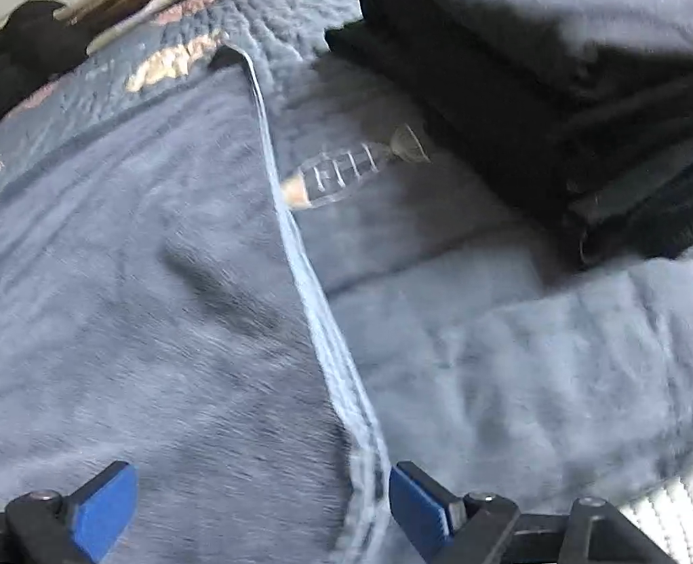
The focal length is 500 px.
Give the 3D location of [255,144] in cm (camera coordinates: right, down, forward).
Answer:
(-7.6, -12.1, 42.5)

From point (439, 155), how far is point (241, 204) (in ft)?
0.476

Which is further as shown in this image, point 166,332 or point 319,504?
point 166,332

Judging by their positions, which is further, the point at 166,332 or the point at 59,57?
the point at 59,57

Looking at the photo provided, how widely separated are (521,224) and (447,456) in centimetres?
13.9

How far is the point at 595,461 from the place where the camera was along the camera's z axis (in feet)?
0.609

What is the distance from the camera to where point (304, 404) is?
0.224 m

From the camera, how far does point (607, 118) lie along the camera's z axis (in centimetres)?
21.4

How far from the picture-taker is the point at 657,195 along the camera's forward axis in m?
0.218

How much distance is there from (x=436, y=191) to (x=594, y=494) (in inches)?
7.88

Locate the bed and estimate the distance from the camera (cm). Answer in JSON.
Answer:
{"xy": [541, 329], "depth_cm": 22.3}

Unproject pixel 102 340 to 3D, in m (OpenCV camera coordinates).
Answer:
(-0.161, 0.036, 0.305)

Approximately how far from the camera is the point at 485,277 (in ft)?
0.837

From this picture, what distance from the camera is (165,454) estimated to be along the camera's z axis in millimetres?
227

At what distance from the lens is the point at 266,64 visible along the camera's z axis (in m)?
0.602

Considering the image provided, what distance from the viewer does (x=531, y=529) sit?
0.084m

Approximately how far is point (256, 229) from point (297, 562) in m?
0.214

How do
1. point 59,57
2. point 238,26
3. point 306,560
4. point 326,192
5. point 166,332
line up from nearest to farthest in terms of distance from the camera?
1. point 306,560
2. point 166,332
3. point 326,192
4. point 238,26
5. point 59,57
